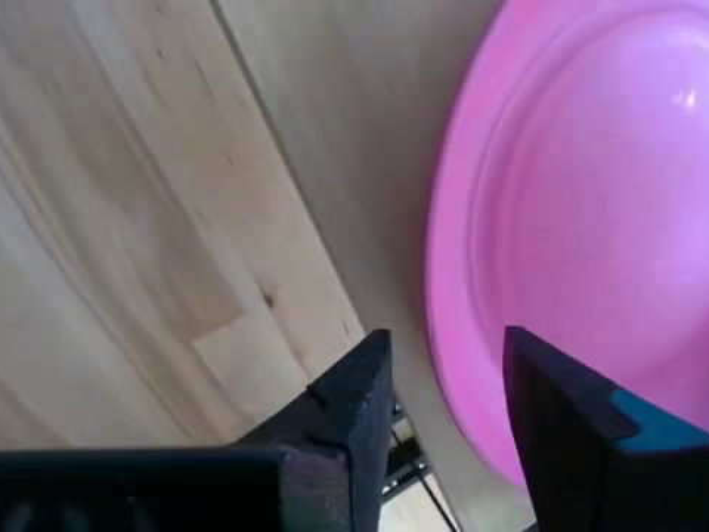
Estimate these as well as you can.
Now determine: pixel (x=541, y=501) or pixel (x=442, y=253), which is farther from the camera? pixel (x=442, y=253)
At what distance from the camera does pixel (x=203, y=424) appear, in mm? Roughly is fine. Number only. 294
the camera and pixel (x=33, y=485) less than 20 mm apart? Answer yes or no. No.
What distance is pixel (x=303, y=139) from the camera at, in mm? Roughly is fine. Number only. 120
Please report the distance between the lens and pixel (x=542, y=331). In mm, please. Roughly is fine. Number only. 157
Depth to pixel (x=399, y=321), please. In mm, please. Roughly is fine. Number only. 142
